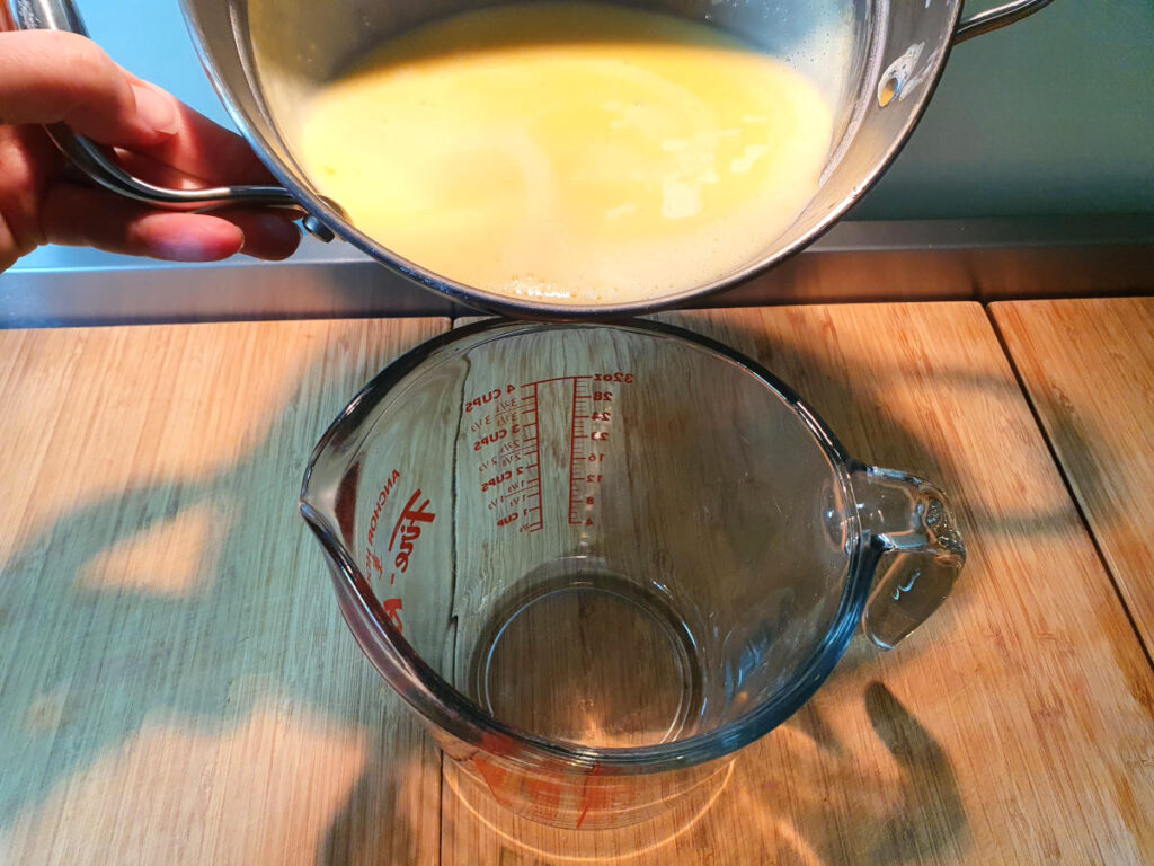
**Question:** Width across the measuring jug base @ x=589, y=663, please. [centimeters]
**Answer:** Approximately 7.9 centimeters.

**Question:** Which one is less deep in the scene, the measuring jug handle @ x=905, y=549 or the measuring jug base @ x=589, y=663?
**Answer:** I'd say the measuring jug handle.

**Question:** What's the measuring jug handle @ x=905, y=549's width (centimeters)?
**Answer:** Probably around 2.8 centimeters.

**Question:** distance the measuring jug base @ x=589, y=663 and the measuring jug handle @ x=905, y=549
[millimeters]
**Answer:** Around 127 millimeters.

